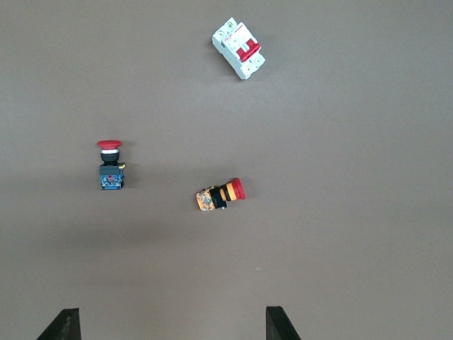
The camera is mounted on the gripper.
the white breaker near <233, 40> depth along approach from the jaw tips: 295 mm.
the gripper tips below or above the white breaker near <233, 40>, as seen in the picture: Below.
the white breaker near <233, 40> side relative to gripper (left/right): Right.
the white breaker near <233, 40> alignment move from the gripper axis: Right: 67 mm and up: 242 mm.
